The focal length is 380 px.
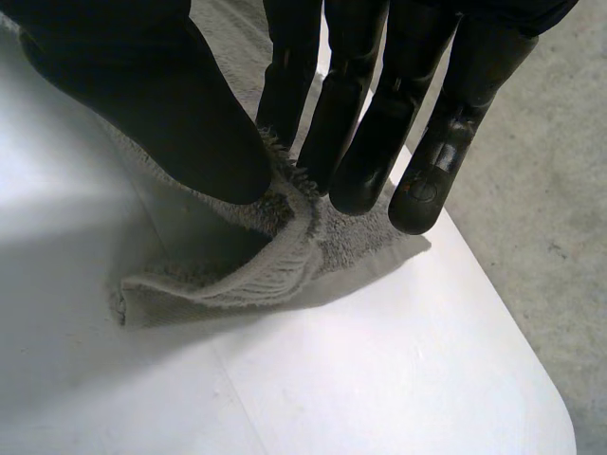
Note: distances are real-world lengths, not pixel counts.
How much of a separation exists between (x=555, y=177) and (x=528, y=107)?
0.362ft

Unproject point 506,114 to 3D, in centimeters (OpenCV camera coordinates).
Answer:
(31.3, -16.7, 56.2)

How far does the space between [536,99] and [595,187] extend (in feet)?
0.49

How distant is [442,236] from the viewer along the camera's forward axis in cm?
54.1

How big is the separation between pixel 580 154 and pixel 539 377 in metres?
0.33

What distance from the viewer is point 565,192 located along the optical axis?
539mm

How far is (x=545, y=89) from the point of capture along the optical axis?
531 millimetres

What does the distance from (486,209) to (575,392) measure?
1.025 feet

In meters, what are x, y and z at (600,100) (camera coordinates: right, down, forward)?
(0.407, -0.167, 0.501)

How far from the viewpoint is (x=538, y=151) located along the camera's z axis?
0.55m

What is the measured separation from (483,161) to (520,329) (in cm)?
27.8

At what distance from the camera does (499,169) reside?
579 mm

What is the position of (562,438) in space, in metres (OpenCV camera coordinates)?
(0.346, 0.282, 0.488)

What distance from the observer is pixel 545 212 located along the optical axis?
1.823 feet

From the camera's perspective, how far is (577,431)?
57.9 centimetres

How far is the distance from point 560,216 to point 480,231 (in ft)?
0.36

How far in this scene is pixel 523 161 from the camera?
1.838 feet

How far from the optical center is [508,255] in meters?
0.59
